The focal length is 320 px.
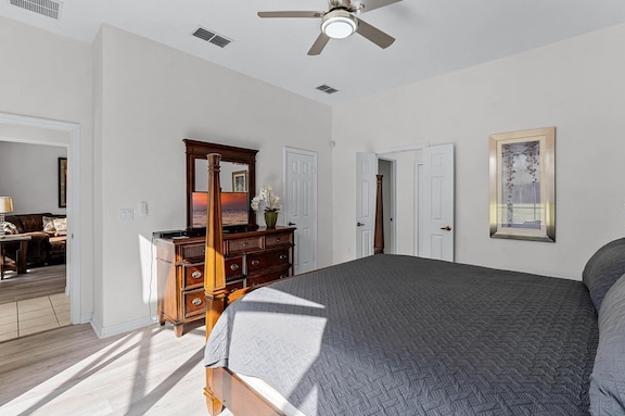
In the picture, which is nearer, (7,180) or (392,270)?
(392,270)

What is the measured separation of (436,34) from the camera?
3161 millimetres

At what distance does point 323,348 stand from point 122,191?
275 cm

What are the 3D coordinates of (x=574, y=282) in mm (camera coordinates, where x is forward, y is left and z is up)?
(2033, -1669, -477)

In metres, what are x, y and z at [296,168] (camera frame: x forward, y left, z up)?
(4.88, 0.25, 0.61)

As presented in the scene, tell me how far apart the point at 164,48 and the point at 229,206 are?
1.85 metres

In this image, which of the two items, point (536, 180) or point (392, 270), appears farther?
point (536, 180)

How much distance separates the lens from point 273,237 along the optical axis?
376cm

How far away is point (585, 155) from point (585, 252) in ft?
3.19

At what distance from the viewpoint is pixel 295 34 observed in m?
3.18

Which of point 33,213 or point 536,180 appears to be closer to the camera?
point 536,180

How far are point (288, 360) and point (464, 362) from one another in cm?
67

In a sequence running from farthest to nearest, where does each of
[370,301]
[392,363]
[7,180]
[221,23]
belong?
[7,180] > [221,23] > [370,301] > [392,363]

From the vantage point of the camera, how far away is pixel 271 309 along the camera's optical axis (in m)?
1.54

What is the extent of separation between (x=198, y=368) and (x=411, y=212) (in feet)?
15.1

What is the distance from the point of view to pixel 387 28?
121 inches

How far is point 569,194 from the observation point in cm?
329

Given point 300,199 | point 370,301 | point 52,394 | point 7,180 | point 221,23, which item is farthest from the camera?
point 7,180

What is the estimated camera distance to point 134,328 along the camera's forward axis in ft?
10.3

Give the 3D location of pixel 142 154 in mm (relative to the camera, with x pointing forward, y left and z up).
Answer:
(3216, 1740, 545)

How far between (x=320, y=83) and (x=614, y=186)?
3.49m

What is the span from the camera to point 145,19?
2895 millimetres

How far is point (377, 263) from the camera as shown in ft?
8.46
